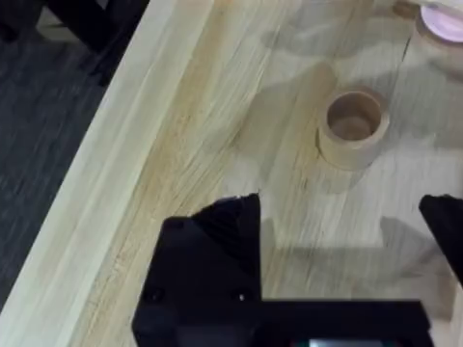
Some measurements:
Prompt: How much distance lies between the pink plate at column 451, row 28 and the tan cylindrical cup at column 353, row 123, point to point?
Response: ~14.4 centimeters

Prompt: Judging by the image, how wide do you think the tan cylindrical cup at column 353, row 123 is?
Response: Approximately 5.3 centimeters.

Prompt: What's the range from the camera to the tan cylindrical cup at column 353, row 123?
Response: It's roughly 33.3 centimeters from the lens.

